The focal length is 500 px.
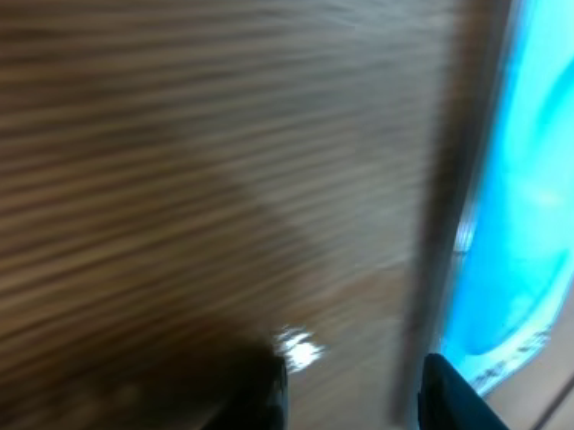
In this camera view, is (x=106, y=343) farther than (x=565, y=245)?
No

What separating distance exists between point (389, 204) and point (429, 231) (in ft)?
0.060

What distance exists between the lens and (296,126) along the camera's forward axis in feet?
0.231

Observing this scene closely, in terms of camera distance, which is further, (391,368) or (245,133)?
(391,368)

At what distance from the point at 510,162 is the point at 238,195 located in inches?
2.43

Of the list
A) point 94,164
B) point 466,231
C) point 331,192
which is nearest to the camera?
point 94,164

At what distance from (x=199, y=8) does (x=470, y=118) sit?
5.9 centimetres

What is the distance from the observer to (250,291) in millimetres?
81

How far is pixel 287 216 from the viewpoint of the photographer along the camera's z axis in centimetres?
7.8

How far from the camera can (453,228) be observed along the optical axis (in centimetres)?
10.9

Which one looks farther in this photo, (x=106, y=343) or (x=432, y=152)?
(x=432, y=152)

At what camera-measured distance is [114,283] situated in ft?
0.217

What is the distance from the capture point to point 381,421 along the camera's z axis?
136 millimetres

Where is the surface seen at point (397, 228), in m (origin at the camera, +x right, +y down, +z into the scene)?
(0.022, 0.003, 0.096)

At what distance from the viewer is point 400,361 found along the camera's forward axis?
125 mm

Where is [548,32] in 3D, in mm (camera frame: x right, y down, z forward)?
(48, -34, 85)

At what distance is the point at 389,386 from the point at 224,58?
0.099 m

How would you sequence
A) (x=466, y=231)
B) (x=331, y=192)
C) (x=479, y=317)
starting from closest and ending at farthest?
(x=331, y=192), (x=466, y=231), (x=479, y=317)

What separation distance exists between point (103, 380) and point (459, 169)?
2.91 inches

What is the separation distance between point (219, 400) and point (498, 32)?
83mm

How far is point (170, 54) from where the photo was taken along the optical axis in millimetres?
56

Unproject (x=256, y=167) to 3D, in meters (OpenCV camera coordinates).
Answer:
(-0.004, -0.007, 0.070)

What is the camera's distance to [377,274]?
0.328ft
